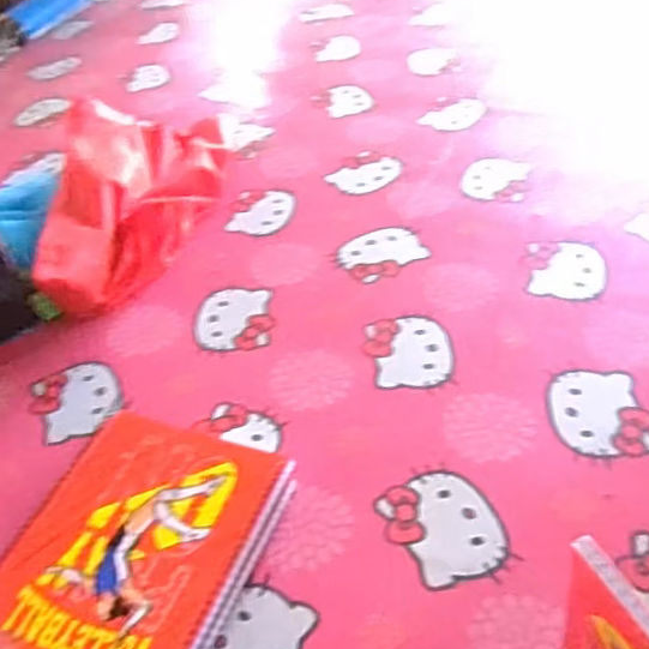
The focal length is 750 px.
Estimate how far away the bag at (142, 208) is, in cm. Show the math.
Opposite edges: (121, 112), (75, 317)
Actual size: about 22.2 cm
Size in the image = sqrt((121 - 75)^2 + (317 - 112)^2) = 210 px
Distance from the camera = focal length * actual size / size in the image = 750 * 22.2 / 210 = 79.3 cm
